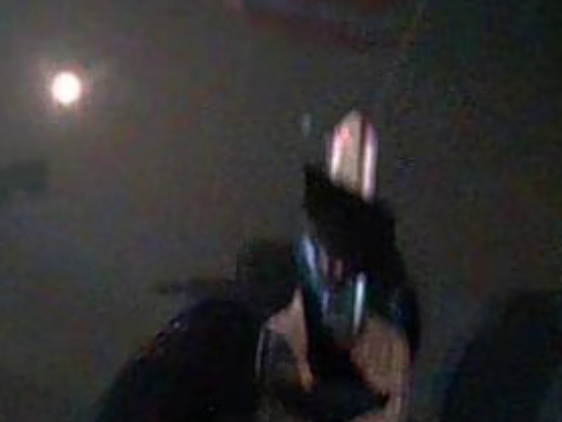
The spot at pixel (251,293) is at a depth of 0.121 m.
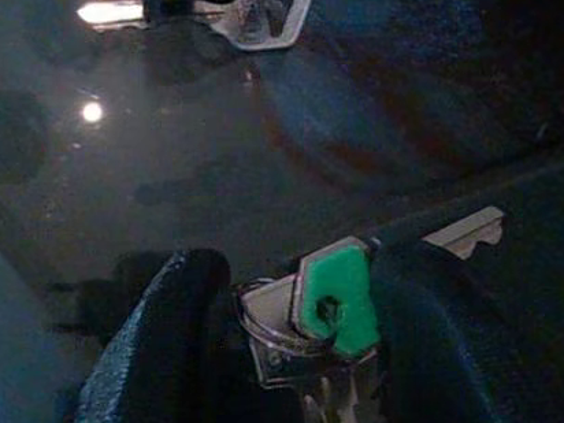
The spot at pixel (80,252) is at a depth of 0.098 m.
